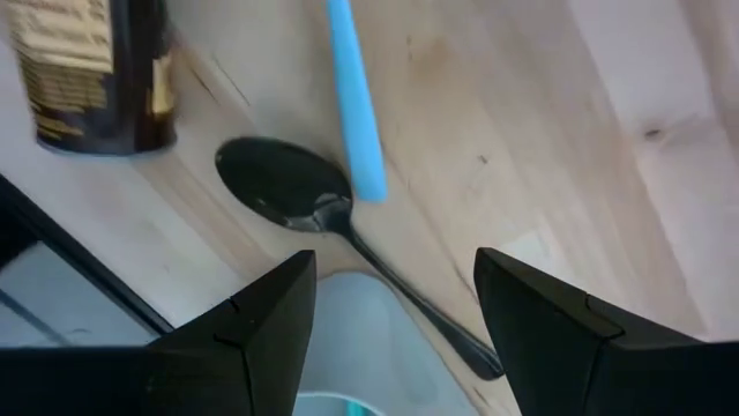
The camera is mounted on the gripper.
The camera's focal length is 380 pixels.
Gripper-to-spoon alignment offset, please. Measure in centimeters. left 4.5; up 0.1
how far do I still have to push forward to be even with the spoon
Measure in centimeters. 7.1
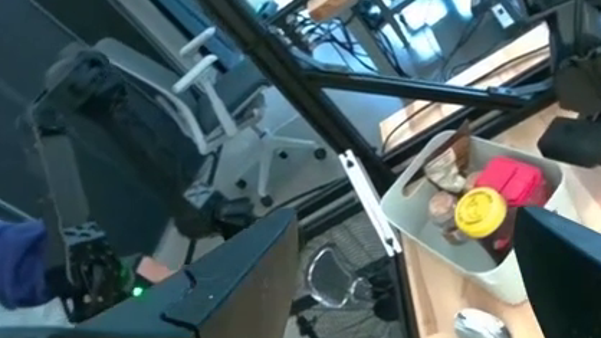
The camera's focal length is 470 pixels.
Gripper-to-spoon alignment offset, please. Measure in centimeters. right 9.7; down 26.5
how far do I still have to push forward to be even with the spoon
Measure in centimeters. 26.2
